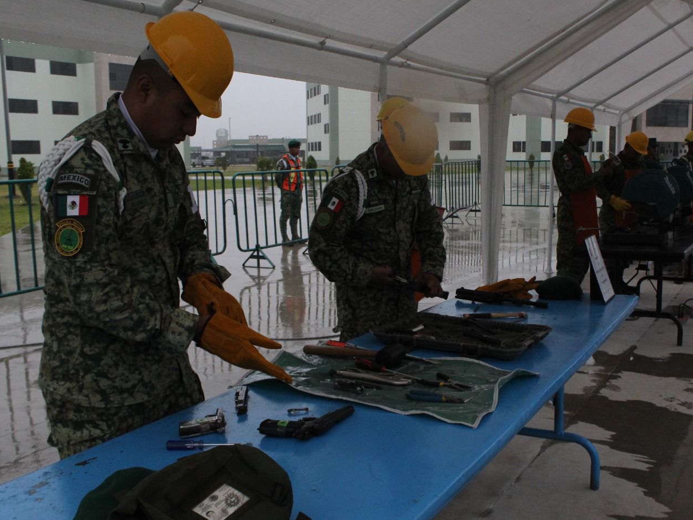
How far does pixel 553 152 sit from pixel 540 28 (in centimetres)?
176

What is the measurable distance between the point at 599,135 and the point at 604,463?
34.7m

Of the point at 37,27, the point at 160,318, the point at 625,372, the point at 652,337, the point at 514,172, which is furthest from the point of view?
the point at 514,172

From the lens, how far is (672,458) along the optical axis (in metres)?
3.24

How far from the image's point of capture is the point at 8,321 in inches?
236

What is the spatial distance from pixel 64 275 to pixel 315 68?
3.30 metres

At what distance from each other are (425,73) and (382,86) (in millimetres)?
608

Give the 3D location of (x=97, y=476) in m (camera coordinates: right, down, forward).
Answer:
(-0.51, 0.44, 1.38)

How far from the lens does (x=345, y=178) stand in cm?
280

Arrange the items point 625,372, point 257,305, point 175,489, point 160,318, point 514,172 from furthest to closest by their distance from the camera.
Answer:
point 514,172
point 257,305
point 625,372
point 160,318
point 175,489

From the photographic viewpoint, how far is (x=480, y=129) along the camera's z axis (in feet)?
21.9

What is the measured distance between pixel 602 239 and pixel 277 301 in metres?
3.22

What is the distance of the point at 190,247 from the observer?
194cm

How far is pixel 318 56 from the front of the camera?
4491 millimetres

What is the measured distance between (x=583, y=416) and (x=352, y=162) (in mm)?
2109

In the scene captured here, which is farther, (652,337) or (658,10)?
(658,10)

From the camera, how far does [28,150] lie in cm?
2754

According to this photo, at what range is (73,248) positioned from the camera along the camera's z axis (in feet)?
4.75

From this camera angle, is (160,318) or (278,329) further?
(278,329)

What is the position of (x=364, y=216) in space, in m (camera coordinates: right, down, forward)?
(0.08, -0.19, 2.88)

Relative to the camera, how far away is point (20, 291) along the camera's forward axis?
5966mm

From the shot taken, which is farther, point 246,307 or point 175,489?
point 246,307

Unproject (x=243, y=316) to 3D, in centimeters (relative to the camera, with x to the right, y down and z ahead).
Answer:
(-27, 15, 178)
